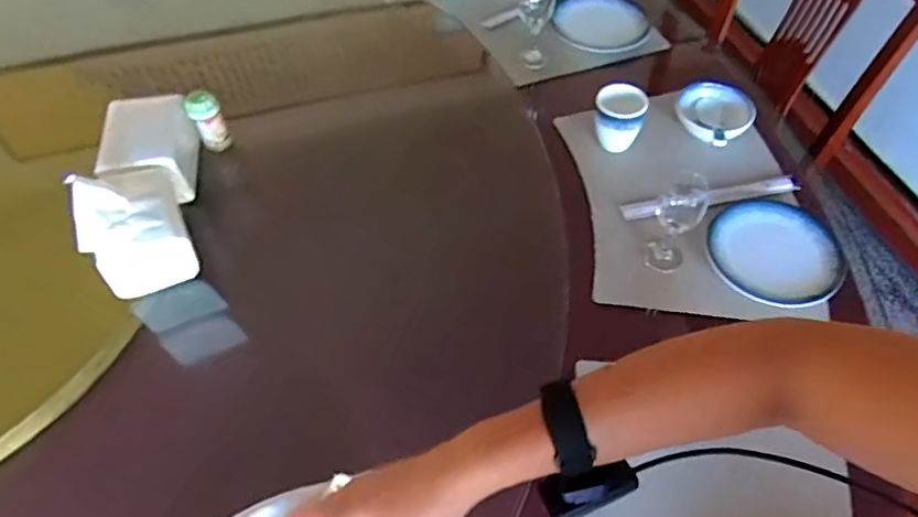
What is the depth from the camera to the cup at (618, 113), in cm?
91.8
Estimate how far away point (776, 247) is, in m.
0.829
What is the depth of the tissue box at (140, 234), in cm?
71.1
